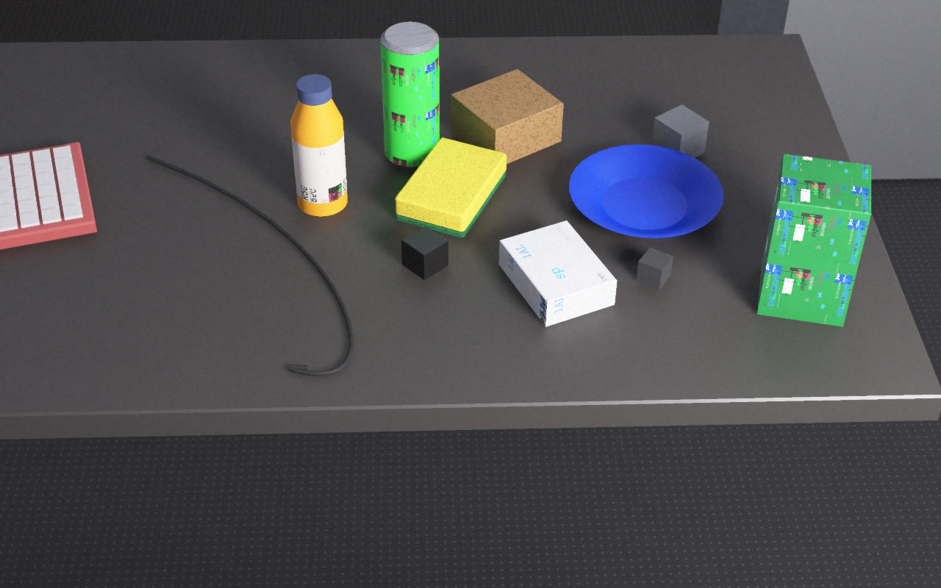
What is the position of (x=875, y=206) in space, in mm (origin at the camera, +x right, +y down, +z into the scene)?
(669, -144, 2356)

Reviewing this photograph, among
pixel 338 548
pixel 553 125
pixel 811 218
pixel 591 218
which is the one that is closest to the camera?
pixel 811 218

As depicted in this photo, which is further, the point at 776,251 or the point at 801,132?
the point at 801,132

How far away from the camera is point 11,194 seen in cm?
130.5

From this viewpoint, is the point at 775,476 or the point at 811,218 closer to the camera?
the point at 811,218

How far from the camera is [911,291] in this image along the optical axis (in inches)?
86.55

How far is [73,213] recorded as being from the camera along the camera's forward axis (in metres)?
1.285

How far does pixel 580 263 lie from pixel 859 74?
1.213 metres

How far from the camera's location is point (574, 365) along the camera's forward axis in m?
1.169

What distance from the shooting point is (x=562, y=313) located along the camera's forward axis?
1201 mm

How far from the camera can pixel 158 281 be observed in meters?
1.243

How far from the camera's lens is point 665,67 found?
1507 millimetres

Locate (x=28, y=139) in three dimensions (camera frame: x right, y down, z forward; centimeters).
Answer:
(-43.3, -15.2, 139.9)

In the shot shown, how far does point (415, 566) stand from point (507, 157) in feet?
2.114

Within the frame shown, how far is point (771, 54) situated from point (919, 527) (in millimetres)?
695

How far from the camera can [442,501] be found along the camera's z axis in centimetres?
187.5

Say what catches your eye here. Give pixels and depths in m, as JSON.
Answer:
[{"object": "cube", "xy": [425, 252], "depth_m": 1.230}]

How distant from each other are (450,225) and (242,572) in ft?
2.294
